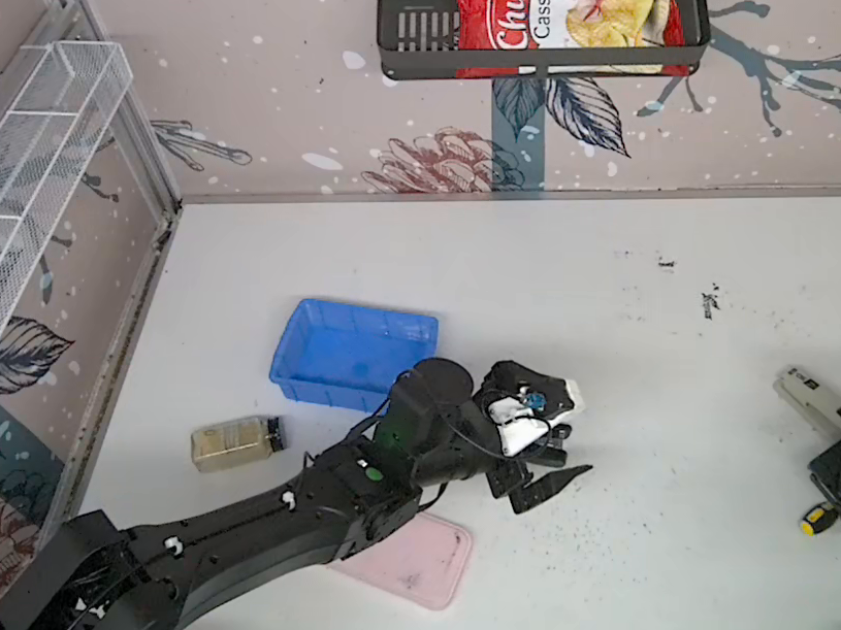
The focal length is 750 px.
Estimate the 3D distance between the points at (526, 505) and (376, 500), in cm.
18.2
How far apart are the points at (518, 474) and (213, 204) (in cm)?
80.4
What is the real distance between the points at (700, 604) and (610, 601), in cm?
9.8
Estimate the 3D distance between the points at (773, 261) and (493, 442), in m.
0.646
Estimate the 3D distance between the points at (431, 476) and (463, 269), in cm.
49.5
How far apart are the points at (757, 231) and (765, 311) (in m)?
0.171
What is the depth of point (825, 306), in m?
1.086
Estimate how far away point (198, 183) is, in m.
1.247
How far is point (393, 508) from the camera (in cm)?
62.2
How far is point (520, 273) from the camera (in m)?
1.130
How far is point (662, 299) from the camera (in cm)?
110.5
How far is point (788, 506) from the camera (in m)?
0.894
